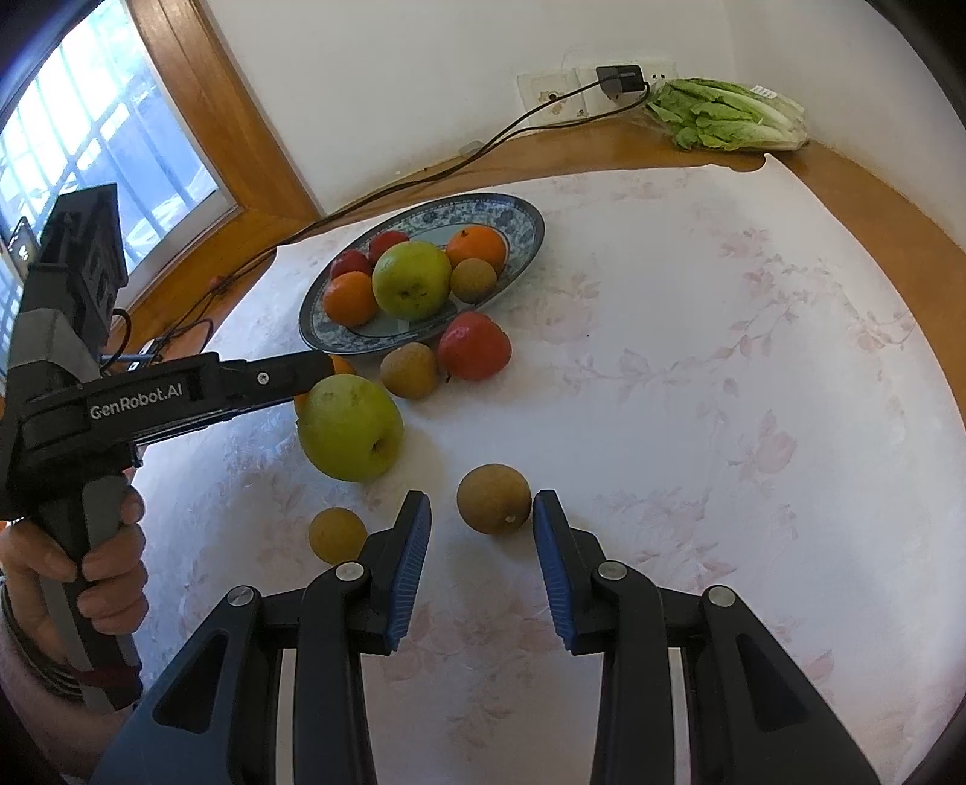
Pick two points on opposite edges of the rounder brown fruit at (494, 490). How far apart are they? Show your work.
Real size ≈ 2.4 cm
Edges: (494, 463), (494, 535)
Apparent size = 535 - 463 = 72 px
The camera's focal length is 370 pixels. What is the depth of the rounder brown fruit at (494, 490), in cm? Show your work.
Distance from the camera = focal length × real size / apparent size = 370 × 2.4 / 72 = 12.3 cm
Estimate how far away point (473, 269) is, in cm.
18.3
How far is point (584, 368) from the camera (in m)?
0.160
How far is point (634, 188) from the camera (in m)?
0.245
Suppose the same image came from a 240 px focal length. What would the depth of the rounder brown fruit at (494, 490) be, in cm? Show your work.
Distance from the camera = focal length × real size / apparent size = 240 × 2.4 / 72 = 8.0 cm
